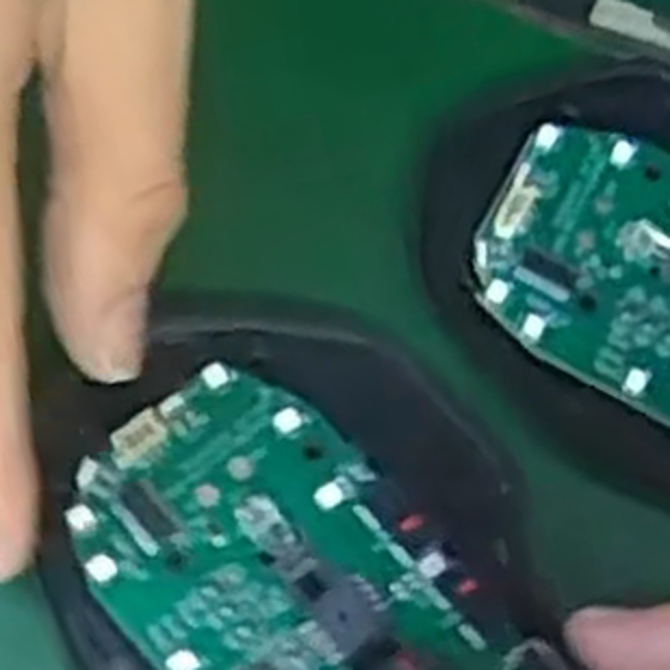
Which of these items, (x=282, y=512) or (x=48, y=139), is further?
(x=282, y=512)

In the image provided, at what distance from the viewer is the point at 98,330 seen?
0.781ft

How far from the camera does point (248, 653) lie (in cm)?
24.2

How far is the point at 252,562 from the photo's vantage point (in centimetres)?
24.7

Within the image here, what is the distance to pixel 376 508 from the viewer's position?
0.828ft

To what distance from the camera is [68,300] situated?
234 mm

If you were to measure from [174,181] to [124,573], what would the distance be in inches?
2.36

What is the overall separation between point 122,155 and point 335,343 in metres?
0.055

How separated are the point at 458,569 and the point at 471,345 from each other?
4.2 centimetres

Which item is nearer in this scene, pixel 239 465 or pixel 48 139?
pixel 48 139

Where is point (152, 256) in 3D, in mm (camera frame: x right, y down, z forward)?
(-26, -11, 235)

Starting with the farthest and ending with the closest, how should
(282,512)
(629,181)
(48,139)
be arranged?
(629,181) > (282,512) > (48,139)

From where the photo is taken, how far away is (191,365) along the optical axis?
0.855 ft

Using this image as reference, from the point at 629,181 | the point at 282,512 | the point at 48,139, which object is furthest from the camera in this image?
the point at 629,181

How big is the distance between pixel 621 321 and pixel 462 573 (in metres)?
0.053

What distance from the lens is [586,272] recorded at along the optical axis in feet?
0.895

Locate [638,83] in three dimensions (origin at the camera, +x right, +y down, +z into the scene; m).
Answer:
(0.055, -0.045, 0.292)

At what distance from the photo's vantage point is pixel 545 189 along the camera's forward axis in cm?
27.7

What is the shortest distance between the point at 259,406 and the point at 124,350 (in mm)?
25

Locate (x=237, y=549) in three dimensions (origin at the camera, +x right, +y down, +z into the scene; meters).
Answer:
(-0.015, 0.033, 0.248)

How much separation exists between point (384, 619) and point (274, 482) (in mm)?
28

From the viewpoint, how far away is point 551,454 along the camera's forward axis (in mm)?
270
